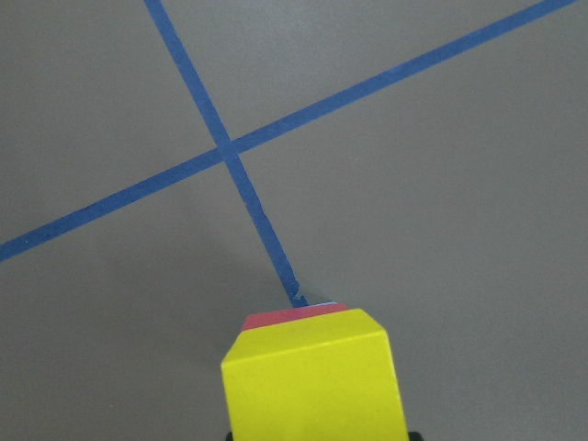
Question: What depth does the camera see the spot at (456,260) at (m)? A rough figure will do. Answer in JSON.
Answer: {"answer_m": 0.28}

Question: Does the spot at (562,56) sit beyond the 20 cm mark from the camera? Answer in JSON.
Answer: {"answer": true}

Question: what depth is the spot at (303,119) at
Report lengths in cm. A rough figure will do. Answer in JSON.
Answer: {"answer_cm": 28}

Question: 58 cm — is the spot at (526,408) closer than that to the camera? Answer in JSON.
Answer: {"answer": true}

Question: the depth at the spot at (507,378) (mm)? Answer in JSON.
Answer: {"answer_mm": 278}

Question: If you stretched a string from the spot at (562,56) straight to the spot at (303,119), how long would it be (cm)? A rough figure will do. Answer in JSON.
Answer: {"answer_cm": 19}

